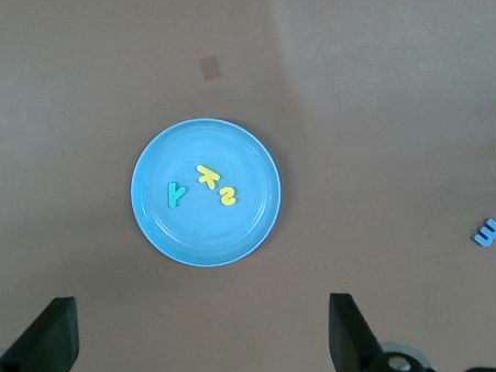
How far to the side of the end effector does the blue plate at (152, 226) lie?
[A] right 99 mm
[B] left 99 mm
[B]
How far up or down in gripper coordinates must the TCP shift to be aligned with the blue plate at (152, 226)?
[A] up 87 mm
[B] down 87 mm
[B]
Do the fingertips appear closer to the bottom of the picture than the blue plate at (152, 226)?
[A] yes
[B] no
[A]
